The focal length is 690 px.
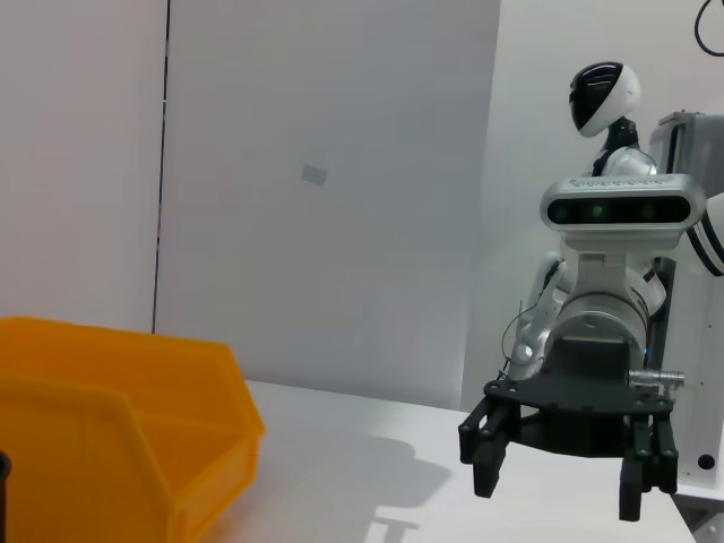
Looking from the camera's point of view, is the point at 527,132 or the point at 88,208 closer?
the point at 88,208

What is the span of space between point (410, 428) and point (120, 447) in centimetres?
39.7

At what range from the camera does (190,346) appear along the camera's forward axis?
50.9 centimetres

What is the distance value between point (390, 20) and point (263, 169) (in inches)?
9.10

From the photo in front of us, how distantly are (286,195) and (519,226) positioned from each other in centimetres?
185.2

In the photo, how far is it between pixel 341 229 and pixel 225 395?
0.38m

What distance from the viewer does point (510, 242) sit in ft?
8.44

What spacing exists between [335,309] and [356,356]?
0.212 feet

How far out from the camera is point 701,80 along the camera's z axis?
2.39 m

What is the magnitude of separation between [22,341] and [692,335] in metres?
1.79

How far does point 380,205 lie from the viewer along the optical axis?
32.69 inches

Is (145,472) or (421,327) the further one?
(421,327)

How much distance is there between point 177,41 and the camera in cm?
85.3

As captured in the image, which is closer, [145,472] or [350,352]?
[145,472]

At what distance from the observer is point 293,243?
2.799 feet

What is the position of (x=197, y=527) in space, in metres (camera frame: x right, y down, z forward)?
(-0.093, 0.150, 0.411)

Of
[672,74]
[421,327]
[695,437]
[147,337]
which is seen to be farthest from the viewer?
[672,74]

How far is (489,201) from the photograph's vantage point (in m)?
2.57

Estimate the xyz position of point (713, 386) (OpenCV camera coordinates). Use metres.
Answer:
(0.964, 0.302, 1.873)

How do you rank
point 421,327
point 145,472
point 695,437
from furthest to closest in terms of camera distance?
point 695,437, point 421,327, point 145,472

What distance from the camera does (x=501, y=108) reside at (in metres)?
2.52

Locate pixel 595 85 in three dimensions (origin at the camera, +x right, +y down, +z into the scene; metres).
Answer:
(0.674, -0.531, 1.948)

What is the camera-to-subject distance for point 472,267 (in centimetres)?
82.2
